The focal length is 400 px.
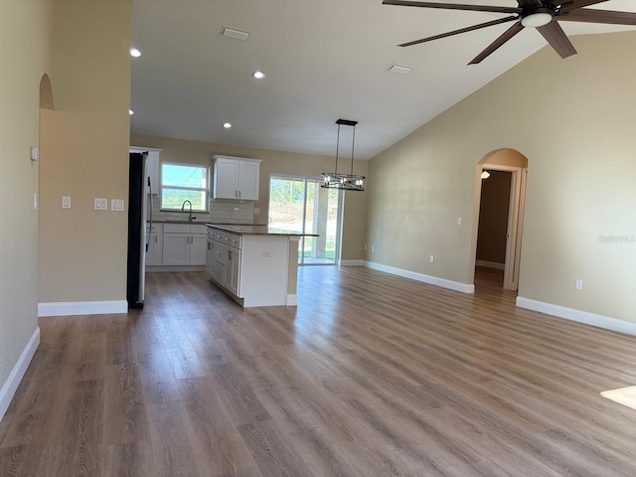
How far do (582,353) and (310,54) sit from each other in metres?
4.43

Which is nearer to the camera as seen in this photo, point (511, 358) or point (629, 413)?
point (629, 413)

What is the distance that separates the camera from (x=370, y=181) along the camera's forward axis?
9273 millimetres

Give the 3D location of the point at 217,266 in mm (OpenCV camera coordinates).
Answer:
(-1442, 405, 5668)

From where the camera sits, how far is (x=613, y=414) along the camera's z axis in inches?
95.9

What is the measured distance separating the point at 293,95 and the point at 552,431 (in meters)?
5.40

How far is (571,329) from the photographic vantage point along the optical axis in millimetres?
4445

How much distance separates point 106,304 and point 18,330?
5.53 feet

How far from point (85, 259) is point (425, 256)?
5.47 m

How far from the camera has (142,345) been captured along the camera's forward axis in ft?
10.7

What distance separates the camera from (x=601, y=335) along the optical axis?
4.25 metres

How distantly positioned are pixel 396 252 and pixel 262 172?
129 inches

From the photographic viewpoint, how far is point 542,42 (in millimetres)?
5102

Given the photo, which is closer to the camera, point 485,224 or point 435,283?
point 435,283

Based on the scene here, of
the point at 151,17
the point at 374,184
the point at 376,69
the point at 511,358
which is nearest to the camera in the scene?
the point at 511,358

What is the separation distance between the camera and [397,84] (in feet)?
19.2

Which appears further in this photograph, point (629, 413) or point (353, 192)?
point (353, 192)

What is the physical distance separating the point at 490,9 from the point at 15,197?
321 cm

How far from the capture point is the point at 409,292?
20.3 feet

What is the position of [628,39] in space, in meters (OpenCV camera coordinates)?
(3.46, -2.22, 4.42)

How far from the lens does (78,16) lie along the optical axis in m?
3.84

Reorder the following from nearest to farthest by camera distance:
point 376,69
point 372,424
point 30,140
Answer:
point 372,424
point 30,140
point 376,69

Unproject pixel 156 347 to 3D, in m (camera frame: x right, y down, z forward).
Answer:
(-1.31, 0.89, 3.22)
